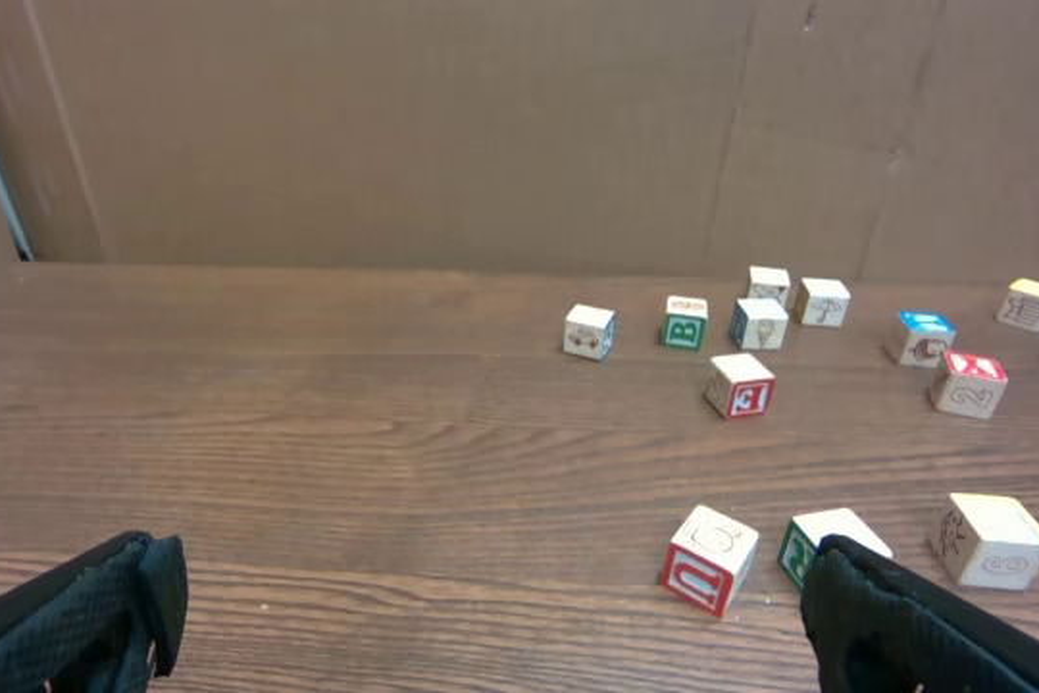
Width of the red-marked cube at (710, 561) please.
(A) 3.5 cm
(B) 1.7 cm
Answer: (A) 3.5 cm
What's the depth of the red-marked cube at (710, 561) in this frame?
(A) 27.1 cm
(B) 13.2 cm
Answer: (A) 27.1 cm
